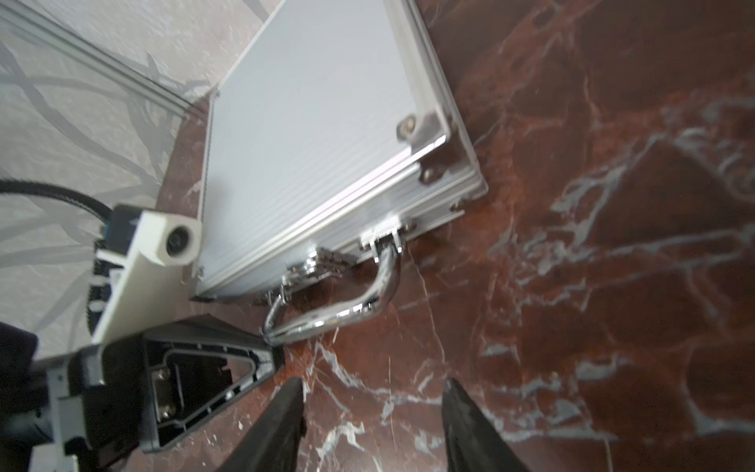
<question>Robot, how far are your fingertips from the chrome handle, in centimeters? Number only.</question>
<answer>8.8</answer>
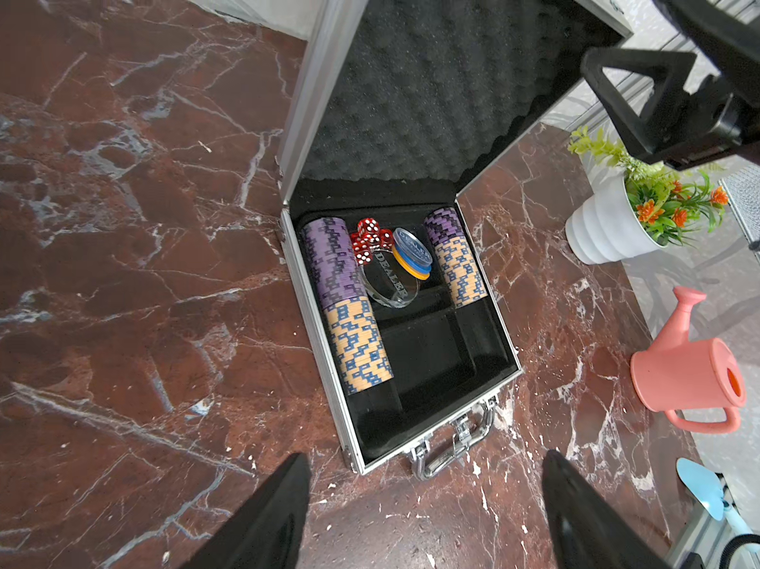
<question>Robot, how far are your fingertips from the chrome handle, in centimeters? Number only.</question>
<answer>24.0</answer>
